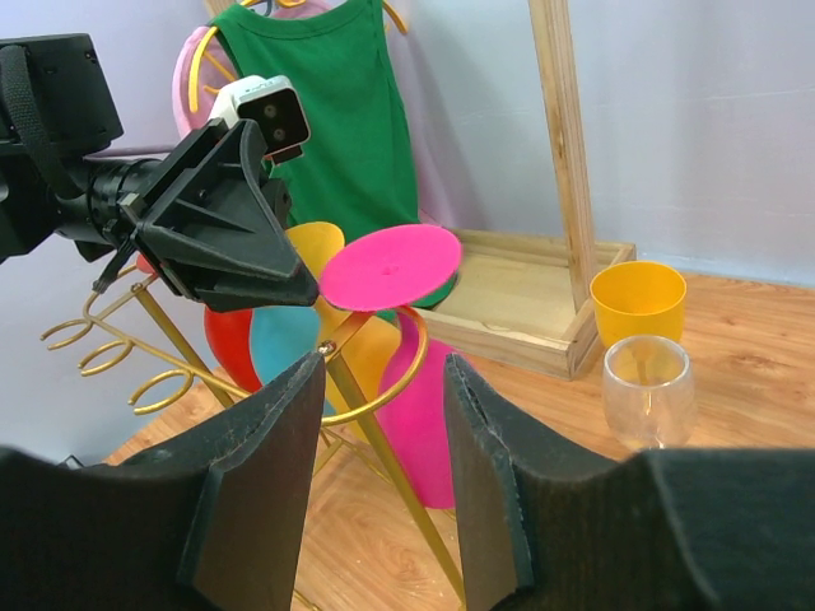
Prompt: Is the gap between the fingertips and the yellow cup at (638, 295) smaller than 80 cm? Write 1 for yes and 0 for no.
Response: 1

